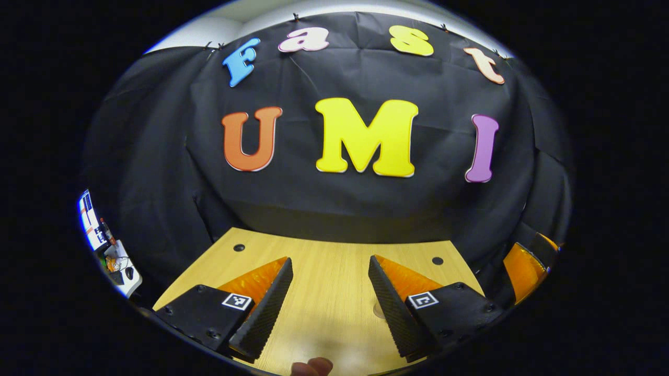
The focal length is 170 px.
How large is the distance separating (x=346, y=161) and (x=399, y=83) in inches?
8.47

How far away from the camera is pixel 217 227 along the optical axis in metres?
0.407

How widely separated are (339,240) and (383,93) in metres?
0.383

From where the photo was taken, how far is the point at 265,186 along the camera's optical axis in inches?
13.16

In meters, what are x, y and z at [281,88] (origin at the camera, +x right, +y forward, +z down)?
(-0.101, 0.258, -0.232)

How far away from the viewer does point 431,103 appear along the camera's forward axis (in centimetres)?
24.8

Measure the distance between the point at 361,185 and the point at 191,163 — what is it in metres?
0.439

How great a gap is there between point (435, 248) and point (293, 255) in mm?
367

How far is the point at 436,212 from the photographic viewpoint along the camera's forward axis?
1.120ft

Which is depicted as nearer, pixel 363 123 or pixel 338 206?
pixel 363 123

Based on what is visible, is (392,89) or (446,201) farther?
(446,201)

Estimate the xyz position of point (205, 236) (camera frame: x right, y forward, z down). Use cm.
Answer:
(-41.4, 40.8, 16.3)

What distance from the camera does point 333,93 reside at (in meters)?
0.262

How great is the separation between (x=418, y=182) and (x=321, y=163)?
7.87 inches

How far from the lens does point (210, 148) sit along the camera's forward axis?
30.9 cm

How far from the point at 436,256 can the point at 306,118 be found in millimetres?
468

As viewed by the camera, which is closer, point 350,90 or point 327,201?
point 350,90

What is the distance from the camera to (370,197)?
1.088 feet

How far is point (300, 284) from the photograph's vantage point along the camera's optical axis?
0.285 m

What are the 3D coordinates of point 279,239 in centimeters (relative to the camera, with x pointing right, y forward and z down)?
(-14.3, 41.6, 14.5)

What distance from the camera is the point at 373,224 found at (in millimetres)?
364
